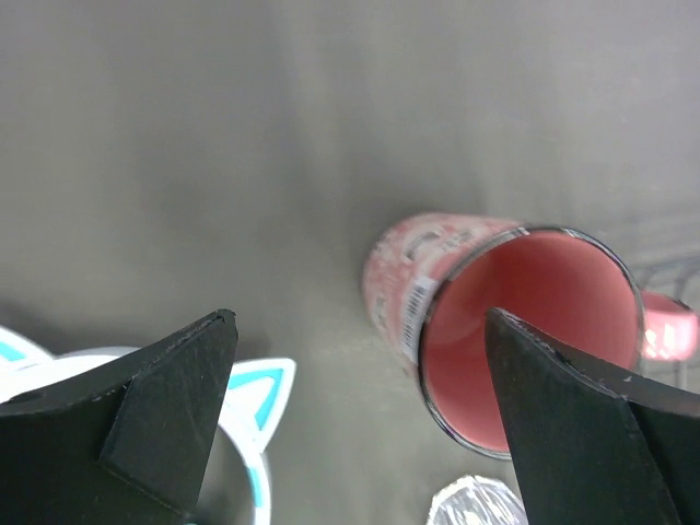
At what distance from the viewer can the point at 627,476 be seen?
2.69 inches

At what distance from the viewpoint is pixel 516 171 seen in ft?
0.853

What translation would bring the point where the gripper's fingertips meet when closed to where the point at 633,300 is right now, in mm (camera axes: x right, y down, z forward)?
(99, -6, 3)

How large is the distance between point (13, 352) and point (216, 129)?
0.501 ft

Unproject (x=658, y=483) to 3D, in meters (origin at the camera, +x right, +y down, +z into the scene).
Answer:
(0.045, 0.032, 0.062)

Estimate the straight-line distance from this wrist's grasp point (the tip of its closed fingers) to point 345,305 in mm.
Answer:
108

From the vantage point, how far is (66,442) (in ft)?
0.212

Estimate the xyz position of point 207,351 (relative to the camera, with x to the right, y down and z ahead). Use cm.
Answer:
(-4.2, 2.5, 12.2)

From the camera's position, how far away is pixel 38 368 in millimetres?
213

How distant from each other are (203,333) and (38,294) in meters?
0.172

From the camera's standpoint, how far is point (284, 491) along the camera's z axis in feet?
0.887

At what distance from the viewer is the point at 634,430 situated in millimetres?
66

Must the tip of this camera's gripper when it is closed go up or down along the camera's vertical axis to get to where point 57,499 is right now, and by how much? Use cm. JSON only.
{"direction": "down", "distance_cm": 1.8}

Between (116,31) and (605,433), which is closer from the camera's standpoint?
(605,433)

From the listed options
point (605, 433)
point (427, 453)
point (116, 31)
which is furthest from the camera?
point (427, 453)

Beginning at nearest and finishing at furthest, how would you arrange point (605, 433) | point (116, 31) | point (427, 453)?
point (605, 433)
point (116, 31)
point (427, 453)

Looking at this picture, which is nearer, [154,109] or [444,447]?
[154,109]

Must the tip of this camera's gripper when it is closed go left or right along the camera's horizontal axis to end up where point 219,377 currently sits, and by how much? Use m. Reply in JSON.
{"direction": "left", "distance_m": 0.043}

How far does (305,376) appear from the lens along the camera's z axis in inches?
10.25

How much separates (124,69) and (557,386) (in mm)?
245

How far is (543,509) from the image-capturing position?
3.97 inches

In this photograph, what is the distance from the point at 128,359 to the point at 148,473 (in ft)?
0.084

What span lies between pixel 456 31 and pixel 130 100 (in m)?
0.183

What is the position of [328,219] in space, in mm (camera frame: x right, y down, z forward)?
(-16, -25, 248)

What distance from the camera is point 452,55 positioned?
0.244m

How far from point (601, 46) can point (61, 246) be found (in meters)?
0.332

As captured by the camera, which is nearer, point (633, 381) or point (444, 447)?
point (633, 381)
